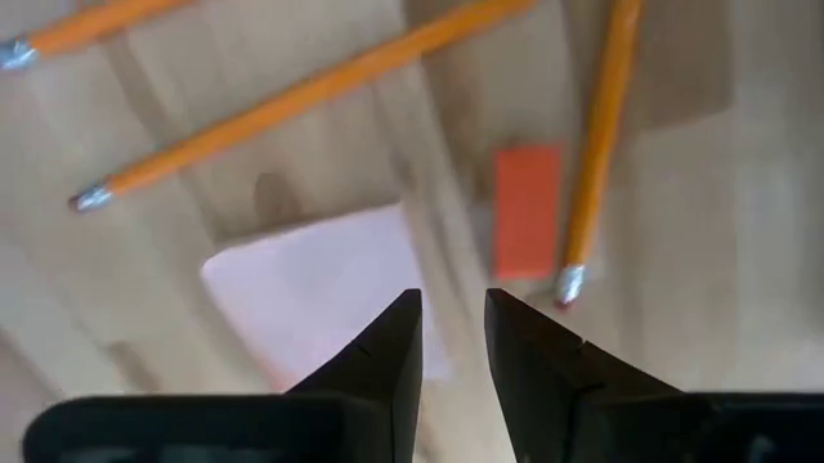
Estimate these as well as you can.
### Give me the range from the camera to the pencil near (616, 62).
4.8in

### What's the actual width across the orange eraser?
0.8in

### How long is the orange eraser from one end to the other?
1.9in

